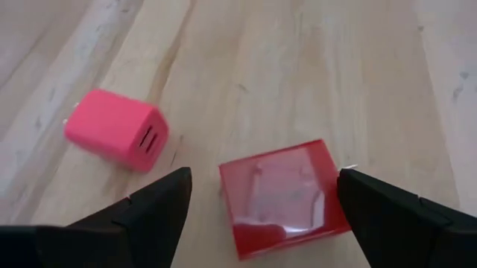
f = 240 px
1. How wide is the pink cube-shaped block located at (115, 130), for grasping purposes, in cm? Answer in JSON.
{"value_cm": 3.2}
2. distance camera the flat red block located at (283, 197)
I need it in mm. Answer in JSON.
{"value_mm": 106}
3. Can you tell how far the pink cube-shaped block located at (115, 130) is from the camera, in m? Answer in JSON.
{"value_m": 0.117}
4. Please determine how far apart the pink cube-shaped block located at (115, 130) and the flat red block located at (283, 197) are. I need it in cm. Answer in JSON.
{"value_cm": 8.6}
